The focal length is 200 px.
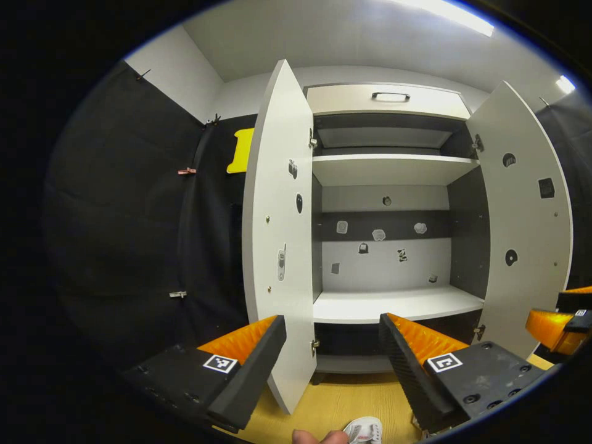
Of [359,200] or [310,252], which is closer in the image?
[310,252]

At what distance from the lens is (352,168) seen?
522 mm

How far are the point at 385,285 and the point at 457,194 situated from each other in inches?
17.37

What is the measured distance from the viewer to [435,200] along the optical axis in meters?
0.584

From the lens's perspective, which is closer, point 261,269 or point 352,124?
point 261,269

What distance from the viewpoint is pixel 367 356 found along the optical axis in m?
0.422

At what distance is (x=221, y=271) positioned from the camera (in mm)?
891

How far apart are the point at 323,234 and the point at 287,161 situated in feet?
1.327

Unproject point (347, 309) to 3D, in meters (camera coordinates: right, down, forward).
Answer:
(0.124, 0.258, 0.449)

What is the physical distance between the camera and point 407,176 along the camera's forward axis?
1.735 feet

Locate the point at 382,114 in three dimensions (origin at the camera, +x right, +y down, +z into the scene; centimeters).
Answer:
(23.0, -35.6, 44.8)

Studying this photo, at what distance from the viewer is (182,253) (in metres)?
0.863

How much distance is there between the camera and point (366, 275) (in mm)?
625

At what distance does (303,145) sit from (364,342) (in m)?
0.678

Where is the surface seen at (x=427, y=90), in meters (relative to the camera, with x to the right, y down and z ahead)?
(0.385, -0.486, 0.382)

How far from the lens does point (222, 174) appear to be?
0.974 metres

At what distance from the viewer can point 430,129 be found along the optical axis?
462mm

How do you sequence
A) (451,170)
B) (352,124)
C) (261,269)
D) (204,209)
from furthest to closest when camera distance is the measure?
(204,209) → (352,124) → (451,170) → (261,269)

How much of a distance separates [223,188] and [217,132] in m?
0.447

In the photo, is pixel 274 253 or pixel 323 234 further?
pixel 323 234

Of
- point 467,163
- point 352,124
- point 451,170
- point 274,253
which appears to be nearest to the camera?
point 274,253

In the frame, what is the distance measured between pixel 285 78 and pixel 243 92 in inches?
45.68

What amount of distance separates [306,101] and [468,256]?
0.685 meters
